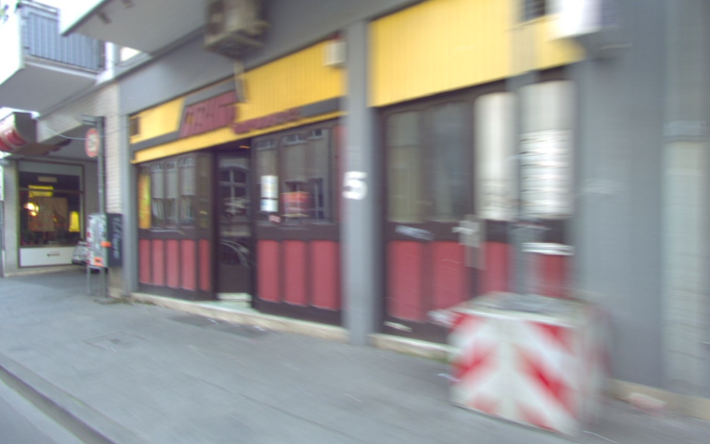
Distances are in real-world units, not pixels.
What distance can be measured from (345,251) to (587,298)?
2.66m

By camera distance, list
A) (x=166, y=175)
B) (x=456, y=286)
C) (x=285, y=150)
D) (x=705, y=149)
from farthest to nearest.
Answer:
(x=166, y=175)
(x=285, y=150)
(x=456, y=286)
(x=705, y=149)

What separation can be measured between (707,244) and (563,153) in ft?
4.00

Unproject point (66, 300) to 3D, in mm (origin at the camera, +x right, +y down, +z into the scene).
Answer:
(-6288, 1662, 10132)

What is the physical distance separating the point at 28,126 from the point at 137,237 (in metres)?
6.39

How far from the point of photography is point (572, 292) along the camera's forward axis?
396cm

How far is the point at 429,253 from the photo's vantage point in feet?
16.0

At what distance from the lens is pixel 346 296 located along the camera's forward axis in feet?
17.6

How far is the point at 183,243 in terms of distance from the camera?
26.4ft

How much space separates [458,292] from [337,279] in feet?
5.21

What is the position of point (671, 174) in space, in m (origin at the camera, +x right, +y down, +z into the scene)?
(2.26, -0.33, 3.42)

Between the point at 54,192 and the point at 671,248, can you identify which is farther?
the point at 54,192

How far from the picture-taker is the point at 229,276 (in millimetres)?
7930

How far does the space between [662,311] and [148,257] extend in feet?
27.1

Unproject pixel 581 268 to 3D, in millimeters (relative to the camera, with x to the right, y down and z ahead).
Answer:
(1805, 363, 3778)

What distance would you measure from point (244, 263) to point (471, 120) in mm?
5077

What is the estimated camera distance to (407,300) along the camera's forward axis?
16.6 feet

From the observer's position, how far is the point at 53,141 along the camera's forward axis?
12357mm

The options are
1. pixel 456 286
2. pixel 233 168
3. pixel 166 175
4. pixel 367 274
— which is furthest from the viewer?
pixel 166 175

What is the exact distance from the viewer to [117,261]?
30.6 ft

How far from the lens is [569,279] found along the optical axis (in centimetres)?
397

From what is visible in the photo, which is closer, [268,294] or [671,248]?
[671,248]
